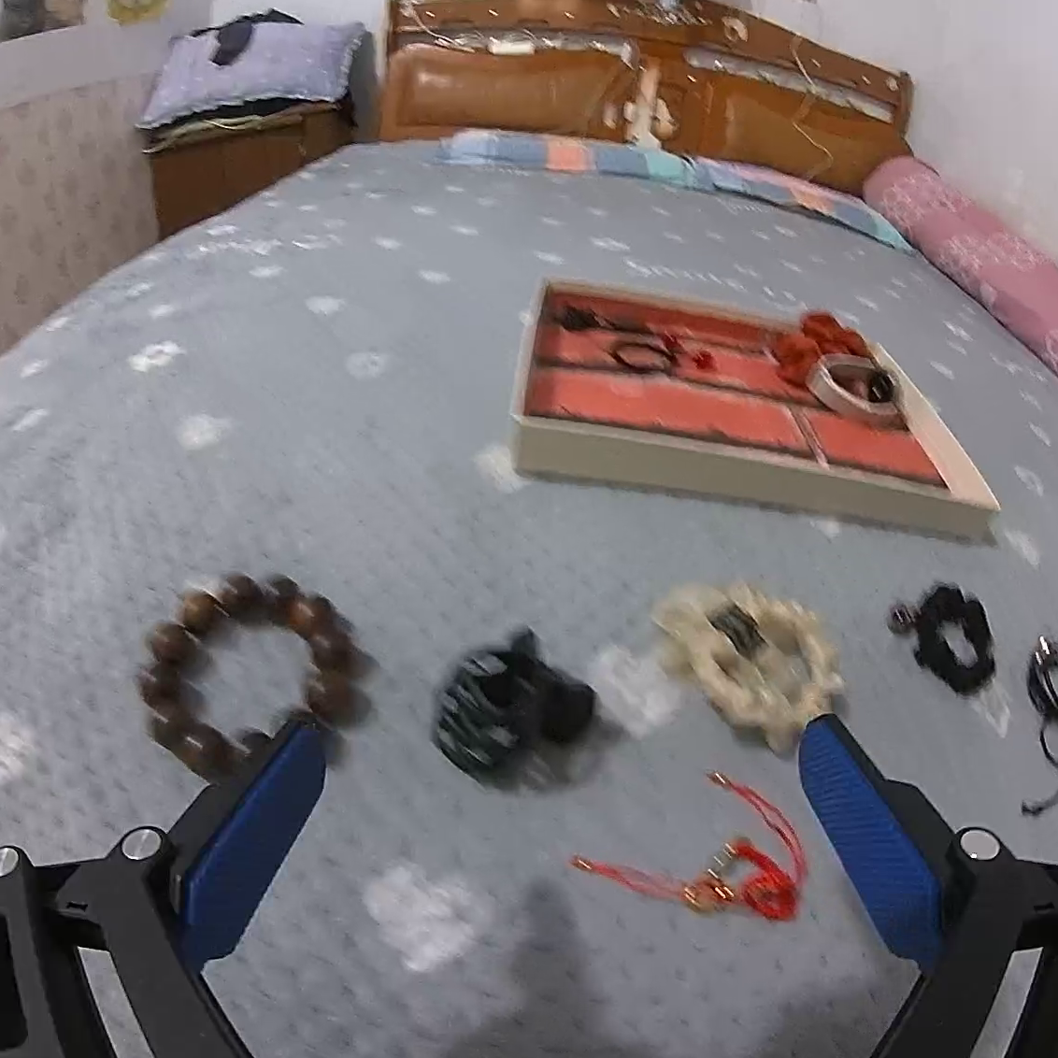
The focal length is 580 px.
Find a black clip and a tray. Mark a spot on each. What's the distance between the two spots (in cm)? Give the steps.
Black clip: at (508, 706), depth ≈ 17.5 cm
Tray: at (747, 491), depth ≈ 30.9 cm
Gap across the image ≈ 14.7 cm
Depth gap = 30.9 - 17.5 = 13.4 cm
Straight-line distance = √(gap across the image² + depth gap²) = √(14.7² + 13.4²) = 19.9 cm
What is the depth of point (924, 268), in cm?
107.7
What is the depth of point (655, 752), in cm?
20.8
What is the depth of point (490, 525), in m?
0.280
